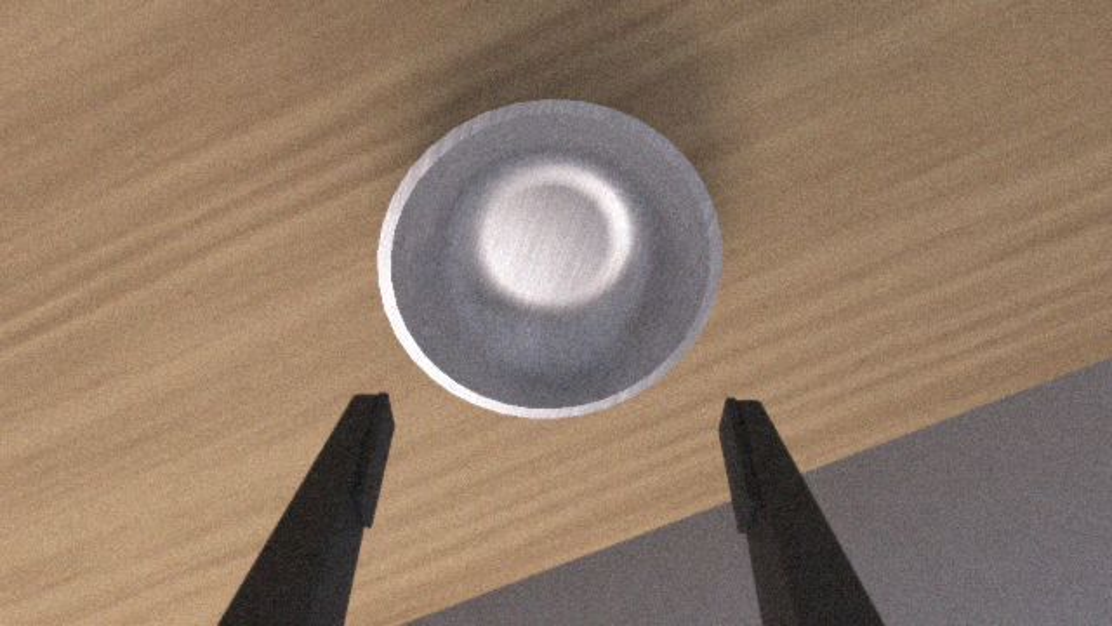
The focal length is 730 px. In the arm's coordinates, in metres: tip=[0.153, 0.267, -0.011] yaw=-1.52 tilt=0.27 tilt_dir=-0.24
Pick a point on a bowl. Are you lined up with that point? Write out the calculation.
Bowl: at (549, 258)
Spot straight below the gripper: (539, 268)
Error right in the image ≈ 0.003 m
Error up in the image ≈ 0.003 m
Image right, in the arm's axes = (cos(yaw), sin(yaw)) = (cos(-1.52), sin(-1.52)) = (0.051, -0.999)
Image up, in the arm's axes = (-sin(yaw), cos(yaw)) = (0.999, 0.051)
Move = error right × image right + error up × image up = 0.003 × (0.051, -0.999) + 0.003 × (0.999, 0.051) = (0.003, -0.003) m
New position = tip + move = (0.153, 0.267) + (0.003, -0.003) = (0.156, 0.264) m
Distance to move = √(0.003² + (-0.003)²) = 0.004 m
Lined up (within 0.02 m)? 0.004 < 0.02, so yes
